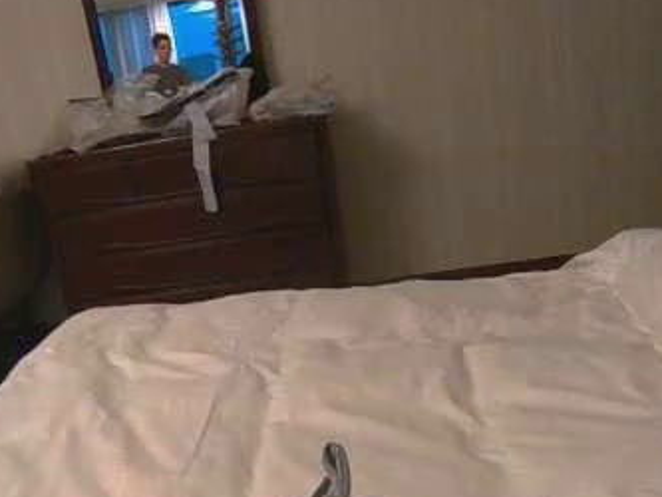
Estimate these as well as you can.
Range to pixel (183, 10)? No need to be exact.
333 cm.

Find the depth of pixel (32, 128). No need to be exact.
348 cm.

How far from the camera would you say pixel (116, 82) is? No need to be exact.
338 cm.

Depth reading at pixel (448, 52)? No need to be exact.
342 cm.

